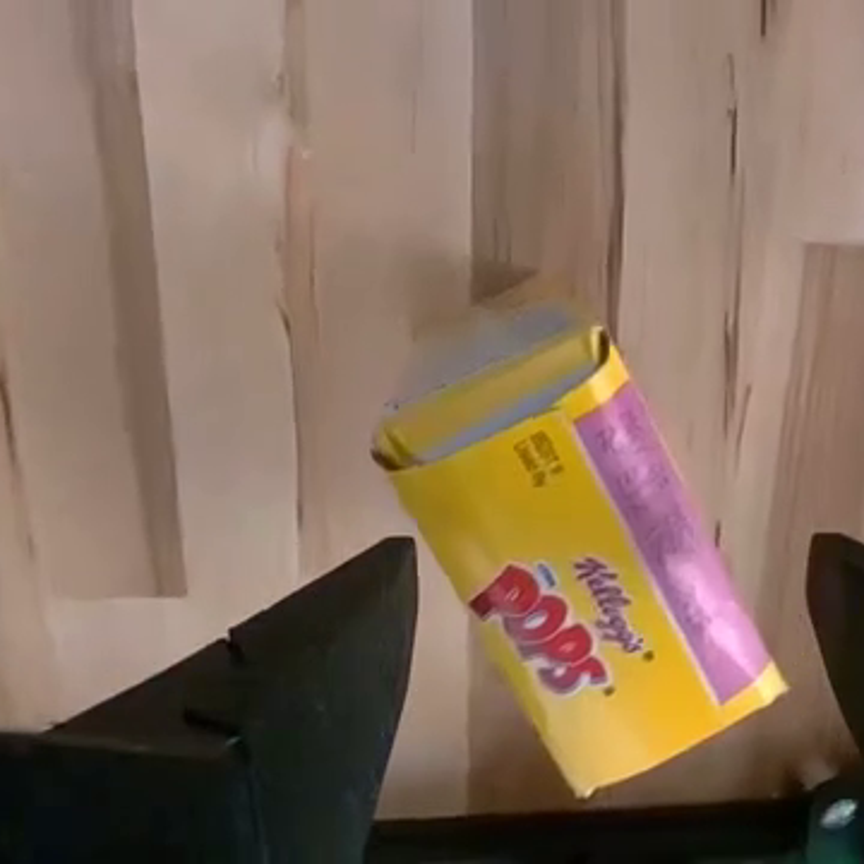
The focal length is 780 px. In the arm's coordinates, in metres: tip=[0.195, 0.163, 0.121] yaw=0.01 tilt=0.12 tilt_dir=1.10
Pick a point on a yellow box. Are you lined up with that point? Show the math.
Yellow box: at (519, 447)
Where the gripper would land: (614, 530)
Gap right in the image ≈ -0.015 m
Gap up in the image ≈ 0.014 m
Image right, in the arm's axes = (cos(yaw), sin(yaw)) = (cos(0.01), sin(0.01)) = (1.000, 0.010)
Image up, in the arm's axes = (-sin(yaw), cos(yaw)) = (-0.010, 1.000)
Move = gap right × image right + gap up × image up = -0.015 × (1.000, 0.010) + 0.014 × (-0.010, 1.000) = (-0.015, 0.014) m
New position = tip + move = (0.195, 0.163) + (-0.015, 0.014) = (0.180, 0.177) m
Length of the move = √((-0.015)² + 0.014²) = 0.021 m
Lined up (within 0.02 m)? 0.021 ≥ 0.02, so no
